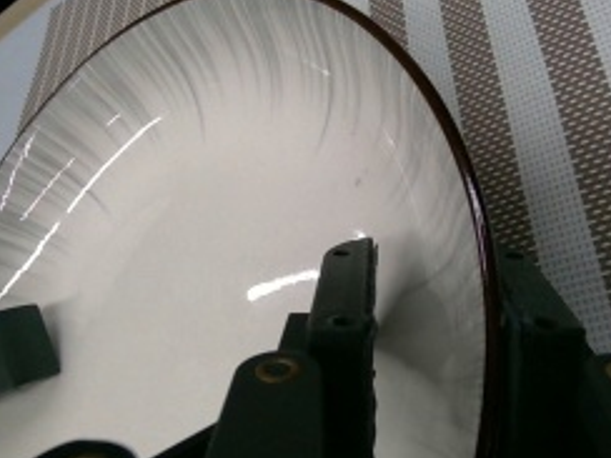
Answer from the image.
Determine the distance from point <439, 344> to point <274, 68>. (in inches)

3.4 inches

What is the Euclidean distance between point <467, 339> and point <246, 269>, in inches?

3.0 inches

camera to point <299, 366> distance pls
(in inches)

2.6 inches

In this picture, how far from the camera is point <274, 68>, in inches?

5.5 inches

Is point <246, 269> further away from the camera than point <391, 218>?

Yes

Work out how far point <419, 93> is from the camera's viewpoint. (in inches)

3.6 inches

